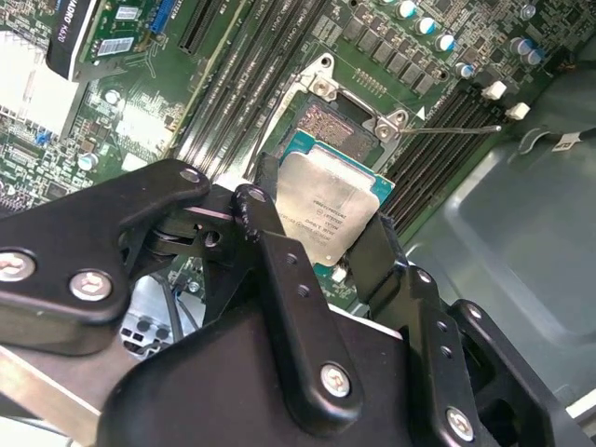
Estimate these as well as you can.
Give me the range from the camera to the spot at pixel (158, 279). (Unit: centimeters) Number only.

25.9

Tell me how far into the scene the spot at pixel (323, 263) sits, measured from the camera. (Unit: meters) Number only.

0.157

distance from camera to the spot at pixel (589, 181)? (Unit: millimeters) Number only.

172

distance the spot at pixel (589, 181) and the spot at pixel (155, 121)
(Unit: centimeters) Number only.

23.3

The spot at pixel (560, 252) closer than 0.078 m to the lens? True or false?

False.

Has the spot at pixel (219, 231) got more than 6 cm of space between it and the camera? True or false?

True.

